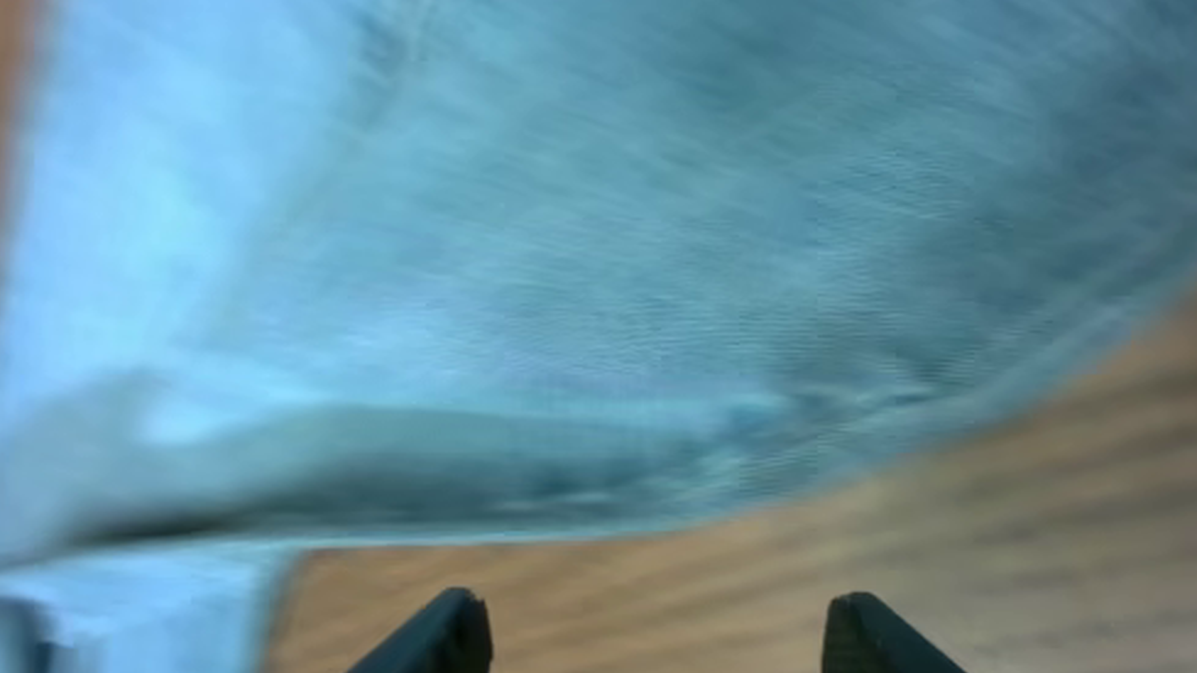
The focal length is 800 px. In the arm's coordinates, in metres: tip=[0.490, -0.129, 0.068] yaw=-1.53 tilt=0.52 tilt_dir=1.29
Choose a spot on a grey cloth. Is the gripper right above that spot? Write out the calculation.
Grey cloth: at (559, 219)
Where the gripper would land: (828, 435)
Gap right in the picture ~ -0.064 m
Gap up in the picture ~ 0.038 m
Picture right, in the arm's axes = (cos(yaw), sin(yaw)) = (cos(-1.53), sin(-1.53)) = (0.041, -0.999)
Picture up, in the arm's axes = (-sin(yaw), cos(yaw)) = (0.999, 0.041)
Move = gap right * picture right + gap up * picture up = -0.064 * (0.041, -0.999) + 0.038 * (0.999, 0.041) = (0.035, 0.065) m
Goal = tip + move = (0.490, -0.129) + (0.035, 0.065) = (0.525, -0.064) m
Length of the move = sqrt(0.035**2 + 0.065**2) = 0.074 m
Lined up (within 0.02 m)? 0.074 >= 0.02, so no
